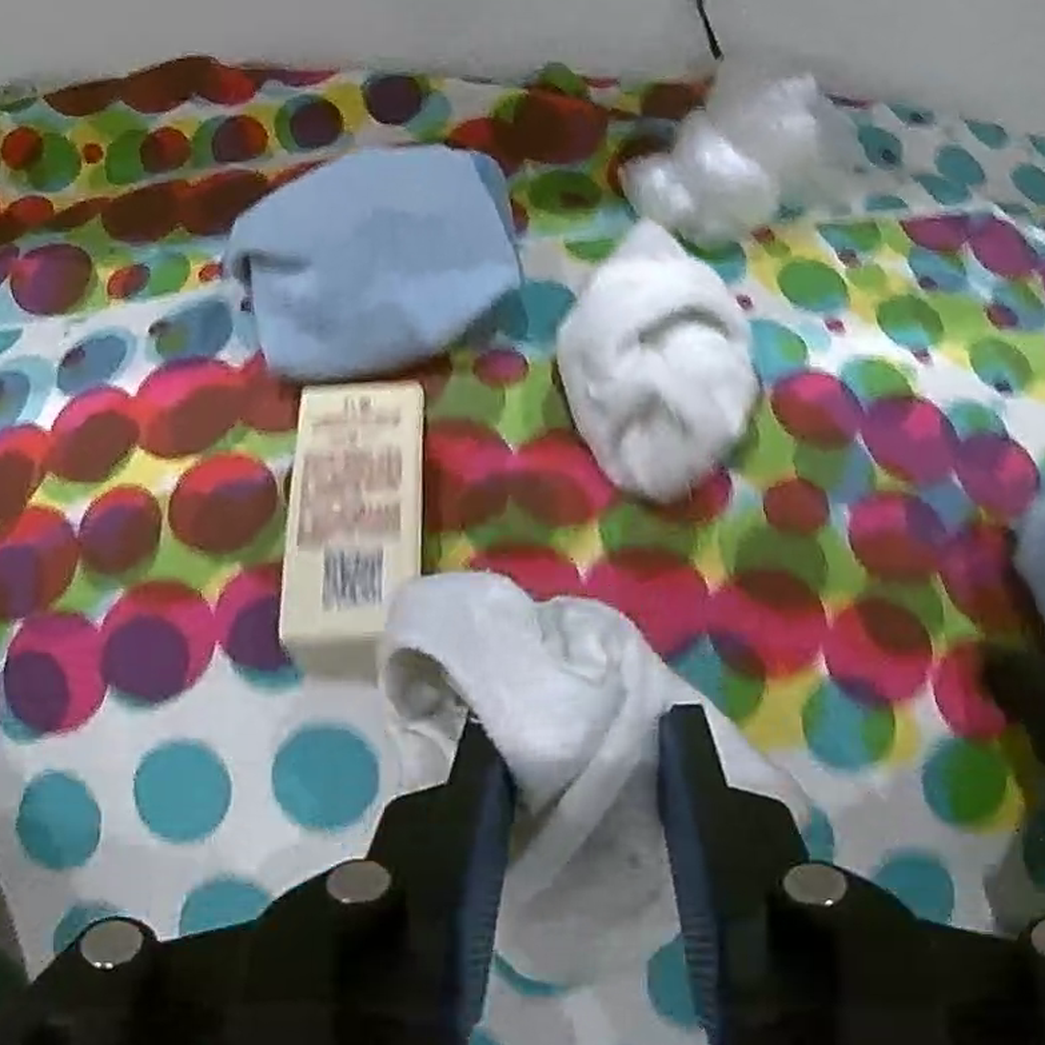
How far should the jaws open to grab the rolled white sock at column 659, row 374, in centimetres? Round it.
approximately 5 cm
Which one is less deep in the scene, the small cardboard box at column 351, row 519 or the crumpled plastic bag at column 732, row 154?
the small cardboard box
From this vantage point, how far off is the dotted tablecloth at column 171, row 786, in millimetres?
approximately 158 mm
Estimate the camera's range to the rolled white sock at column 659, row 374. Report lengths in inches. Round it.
approximately 7 in
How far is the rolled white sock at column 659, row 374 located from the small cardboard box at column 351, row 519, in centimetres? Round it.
approximately 8 cm
